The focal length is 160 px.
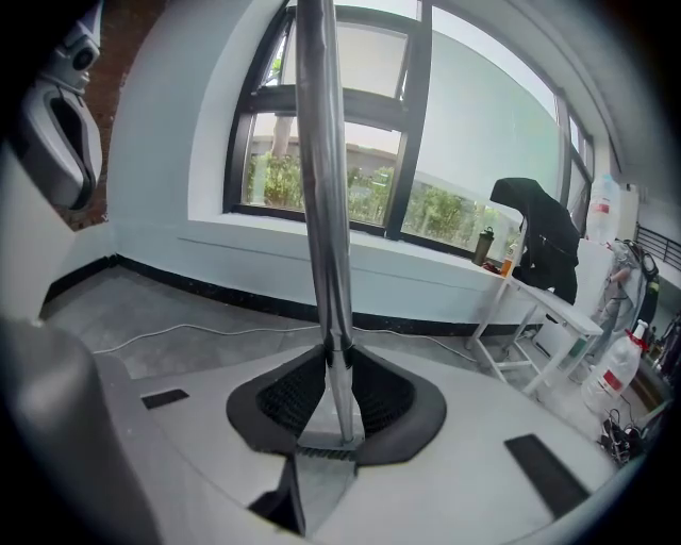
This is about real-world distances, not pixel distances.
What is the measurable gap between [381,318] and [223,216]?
88.4cm

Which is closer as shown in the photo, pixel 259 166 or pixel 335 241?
pixel 335 241

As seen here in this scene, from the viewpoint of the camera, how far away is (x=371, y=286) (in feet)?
2.063

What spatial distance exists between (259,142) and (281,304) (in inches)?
35.81

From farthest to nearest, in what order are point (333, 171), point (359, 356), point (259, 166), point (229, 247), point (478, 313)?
1. point (259, 166)
2. point (478, 313)
3. point (229, 247)
4. point (359, 356)
5. point (333, 171)

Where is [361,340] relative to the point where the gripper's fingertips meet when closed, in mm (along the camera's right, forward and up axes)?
(96, 542, -244)

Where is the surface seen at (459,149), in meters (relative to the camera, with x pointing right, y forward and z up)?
(0.694, 0.683, 0.703)

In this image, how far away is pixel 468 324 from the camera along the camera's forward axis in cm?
71.4

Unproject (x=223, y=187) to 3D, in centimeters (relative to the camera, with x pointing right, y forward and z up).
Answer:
(-61.7, 69.6, 43.7)

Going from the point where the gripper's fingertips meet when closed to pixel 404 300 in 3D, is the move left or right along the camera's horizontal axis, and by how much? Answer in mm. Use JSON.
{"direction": "right", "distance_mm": 283}

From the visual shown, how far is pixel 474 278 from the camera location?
616 mm

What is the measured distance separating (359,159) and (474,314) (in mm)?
1031

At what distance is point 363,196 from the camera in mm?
846

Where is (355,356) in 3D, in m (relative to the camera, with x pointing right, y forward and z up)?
(0.010, 0.097, -0.056)

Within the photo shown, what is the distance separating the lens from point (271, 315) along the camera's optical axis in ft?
2.227

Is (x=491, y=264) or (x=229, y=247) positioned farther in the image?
(x=491, y=264)

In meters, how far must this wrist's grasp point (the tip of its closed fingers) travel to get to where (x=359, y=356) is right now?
0.022

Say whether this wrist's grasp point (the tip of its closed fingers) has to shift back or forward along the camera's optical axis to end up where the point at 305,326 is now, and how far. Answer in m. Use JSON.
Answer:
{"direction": "forward", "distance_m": 0.557}

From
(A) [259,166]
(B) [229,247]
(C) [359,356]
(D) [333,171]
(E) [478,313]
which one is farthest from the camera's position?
(A) [259,166]

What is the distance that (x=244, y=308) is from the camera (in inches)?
26.52

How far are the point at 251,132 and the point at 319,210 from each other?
1.095m

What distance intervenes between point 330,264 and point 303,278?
554mm

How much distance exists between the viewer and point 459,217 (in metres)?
0.855

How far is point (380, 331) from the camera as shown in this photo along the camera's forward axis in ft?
2.327

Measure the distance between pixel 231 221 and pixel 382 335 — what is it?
81.5cm

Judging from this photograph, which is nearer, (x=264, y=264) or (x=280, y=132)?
(x=264, y=264)

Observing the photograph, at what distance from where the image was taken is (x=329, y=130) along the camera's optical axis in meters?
0.061
